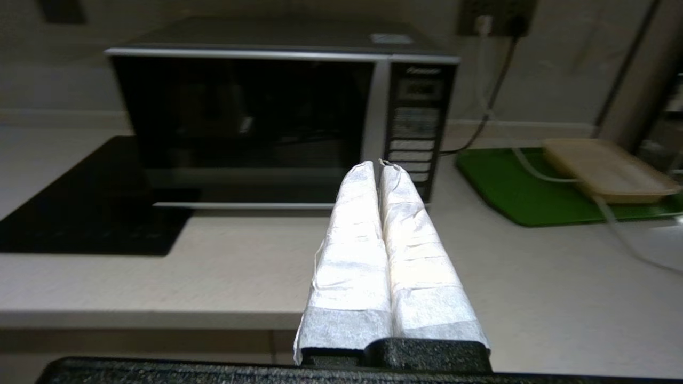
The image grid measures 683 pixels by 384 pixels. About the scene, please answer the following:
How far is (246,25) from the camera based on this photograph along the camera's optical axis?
640mm

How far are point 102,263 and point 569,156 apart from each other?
0.93m

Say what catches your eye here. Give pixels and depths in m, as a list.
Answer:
- microwave [277, 117]: 0.511 m

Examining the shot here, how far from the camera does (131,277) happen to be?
0.50 m

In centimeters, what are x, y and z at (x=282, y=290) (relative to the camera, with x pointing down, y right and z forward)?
(13.7, -8.7, 48.4)

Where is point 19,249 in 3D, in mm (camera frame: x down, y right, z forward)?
(89, -519, 542)

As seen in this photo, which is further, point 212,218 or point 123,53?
point 212,218

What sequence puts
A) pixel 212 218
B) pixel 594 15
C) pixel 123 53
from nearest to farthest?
pixel 123 53 < pixel 212 218 < pixel 594 15

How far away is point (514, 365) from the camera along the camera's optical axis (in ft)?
1.33

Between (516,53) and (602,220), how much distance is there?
44.7 centimetres

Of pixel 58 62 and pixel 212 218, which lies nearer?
pixel 212 218

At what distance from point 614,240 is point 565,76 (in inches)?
19.02

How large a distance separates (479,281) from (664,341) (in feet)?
0.76

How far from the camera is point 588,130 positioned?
0.94 metres

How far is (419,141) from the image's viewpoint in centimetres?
53.6

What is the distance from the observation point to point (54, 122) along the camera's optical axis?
0.94 metres

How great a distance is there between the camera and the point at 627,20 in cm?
81.1

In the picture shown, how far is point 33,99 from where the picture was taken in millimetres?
920
